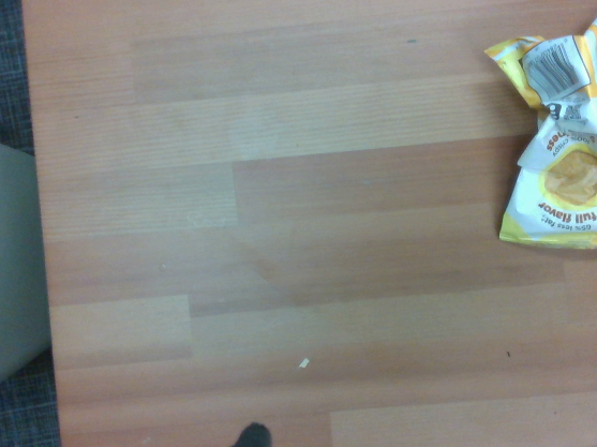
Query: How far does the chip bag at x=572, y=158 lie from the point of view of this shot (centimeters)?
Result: 39.4cm
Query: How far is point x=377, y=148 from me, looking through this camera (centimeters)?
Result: 41.4cm
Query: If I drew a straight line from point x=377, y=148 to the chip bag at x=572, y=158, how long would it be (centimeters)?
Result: 11.6cm
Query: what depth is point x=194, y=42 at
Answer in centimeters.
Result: 41.4cm
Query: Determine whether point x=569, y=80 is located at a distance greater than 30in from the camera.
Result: no
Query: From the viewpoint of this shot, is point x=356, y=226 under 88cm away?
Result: yes
